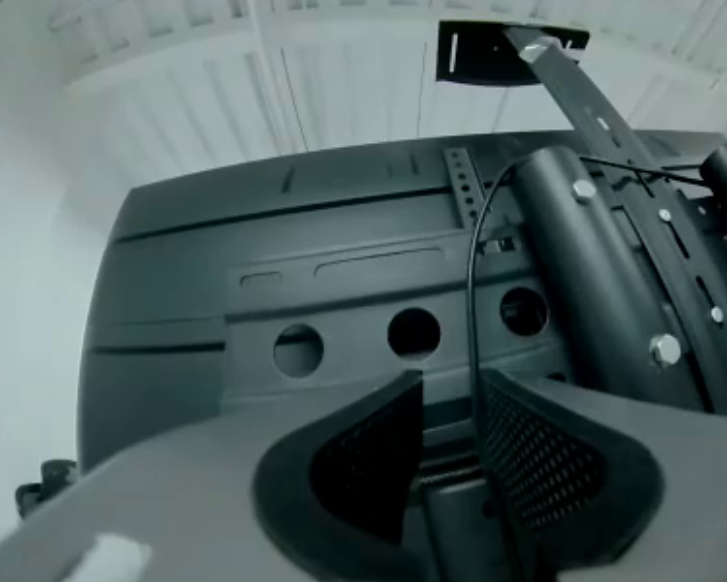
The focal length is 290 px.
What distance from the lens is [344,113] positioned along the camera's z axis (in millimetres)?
1557

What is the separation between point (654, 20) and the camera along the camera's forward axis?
0.67 meters

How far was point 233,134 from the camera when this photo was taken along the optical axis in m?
1.66

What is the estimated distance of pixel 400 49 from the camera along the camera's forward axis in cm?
116.7

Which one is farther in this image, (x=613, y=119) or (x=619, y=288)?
(x=613, y=119)

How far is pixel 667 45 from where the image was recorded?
2.522 feet

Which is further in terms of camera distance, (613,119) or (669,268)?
(613,119)

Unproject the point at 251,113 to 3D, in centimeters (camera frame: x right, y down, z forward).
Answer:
(-70.2, -97.0, 152.4)

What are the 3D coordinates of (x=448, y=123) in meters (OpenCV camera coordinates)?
(0.505, -1.079, 1.623)

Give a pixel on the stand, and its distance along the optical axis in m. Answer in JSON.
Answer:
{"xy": [601, 276], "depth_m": 0.107}

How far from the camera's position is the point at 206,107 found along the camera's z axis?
1.46 m

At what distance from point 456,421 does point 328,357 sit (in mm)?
76

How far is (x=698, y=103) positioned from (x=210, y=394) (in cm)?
338.7

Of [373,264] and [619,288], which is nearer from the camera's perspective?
[619,288]

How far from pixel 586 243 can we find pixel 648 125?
2.92 metres

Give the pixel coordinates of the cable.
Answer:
(474, 253)

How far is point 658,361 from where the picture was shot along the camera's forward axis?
9.5cm

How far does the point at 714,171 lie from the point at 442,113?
1751 millimetres

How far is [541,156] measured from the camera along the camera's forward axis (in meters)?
0.13
